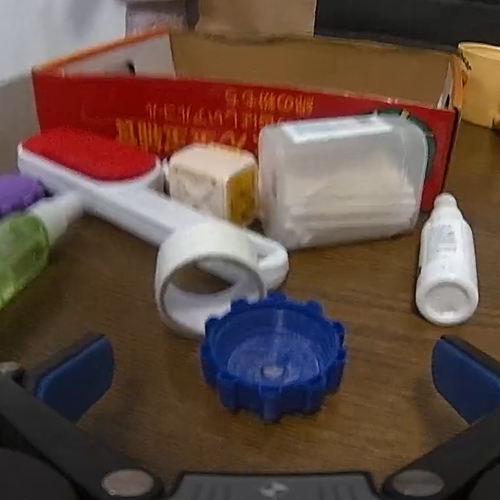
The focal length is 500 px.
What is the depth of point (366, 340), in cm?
20.9
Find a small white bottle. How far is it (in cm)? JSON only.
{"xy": [445, 295], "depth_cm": 21.0}
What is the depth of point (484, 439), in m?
0.07
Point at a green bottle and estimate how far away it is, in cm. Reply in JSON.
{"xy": [17, 244], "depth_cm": 22.0}
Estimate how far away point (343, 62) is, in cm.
49.8
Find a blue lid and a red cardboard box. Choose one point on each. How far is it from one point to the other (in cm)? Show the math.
Blue lid: at (272, 358), depth ≈ 18.3 cm
Red cardboard box: at (161, 94), depth ≈ 32.7 cm
Offset in the image plane ≈ 15.9 cm
Depth offset = 32.7 − 18.3 = 14.4 cm
Distance = √(offset in the image plane² + depth offset²) = √(15.9² + 14.4²) = 21.5 cm
